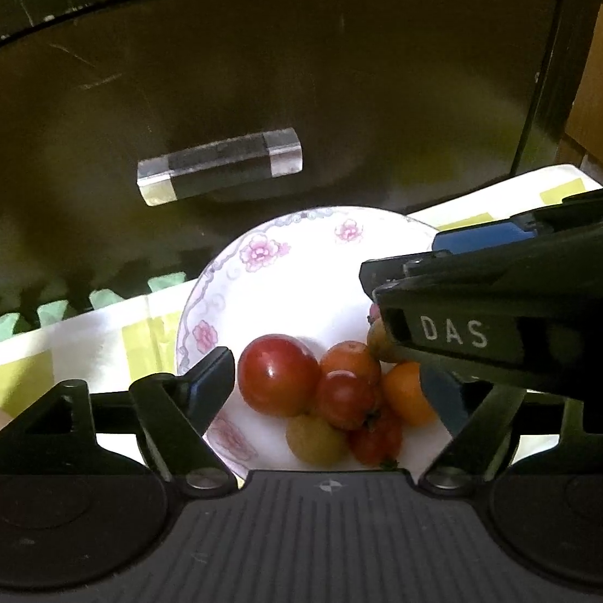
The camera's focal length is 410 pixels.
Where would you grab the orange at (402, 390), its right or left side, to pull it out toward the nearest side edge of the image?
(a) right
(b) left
a
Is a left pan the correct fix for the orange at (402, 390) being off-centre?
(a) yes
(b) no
b
